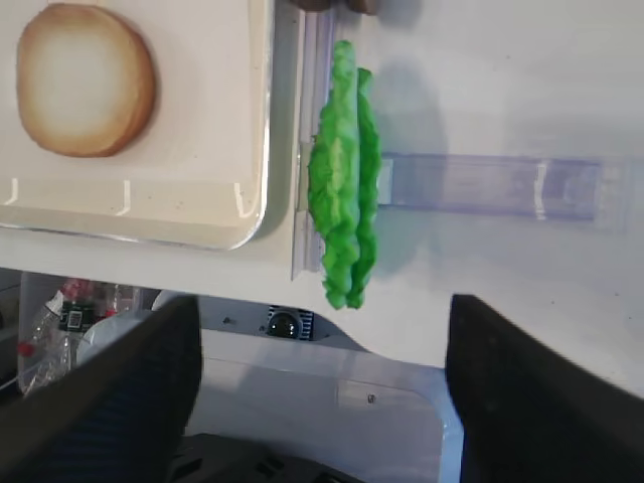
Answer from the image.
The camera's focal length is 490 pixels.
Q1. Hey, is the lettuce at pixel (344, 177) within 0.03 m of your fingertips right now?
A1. No

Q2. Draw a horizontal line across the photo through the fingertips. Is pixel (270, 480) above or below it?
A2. Below

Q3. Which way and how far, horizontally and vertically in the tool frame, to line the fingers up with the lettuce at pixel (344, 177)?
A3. Right: 0.008 m / up: 0.020 m

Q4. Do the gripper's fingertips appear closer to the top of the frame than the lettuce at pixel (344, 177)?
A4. No

